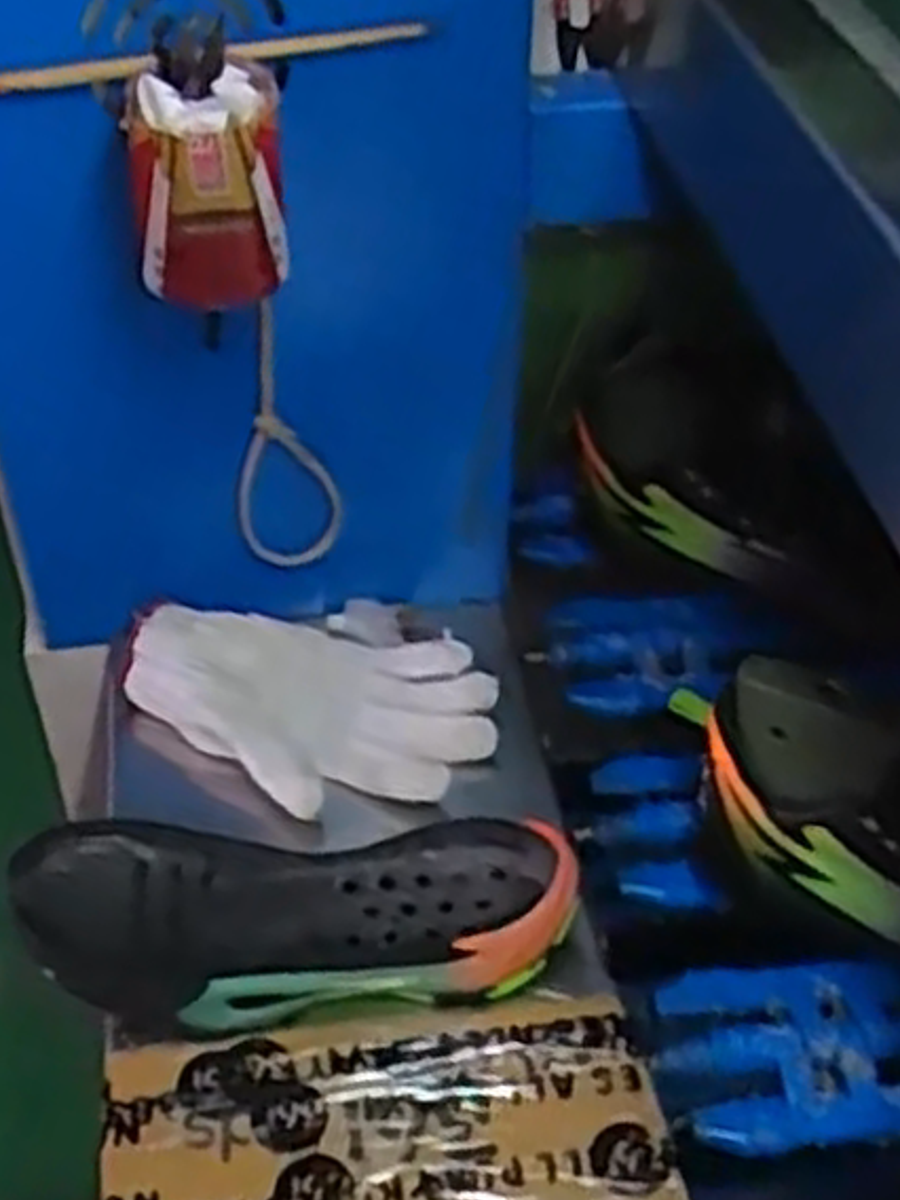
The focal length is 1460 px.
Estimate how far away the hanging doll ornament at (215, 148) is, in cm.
64.7
